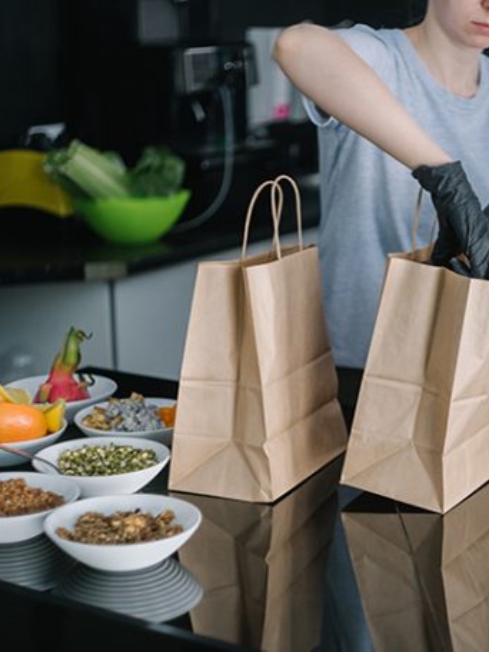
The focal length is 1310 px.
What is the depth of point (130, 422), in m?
1.74
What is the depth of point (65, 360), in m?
1.84
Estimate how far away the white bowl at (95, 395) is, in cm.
191.1
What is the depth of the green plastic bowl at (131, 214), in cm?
338.3
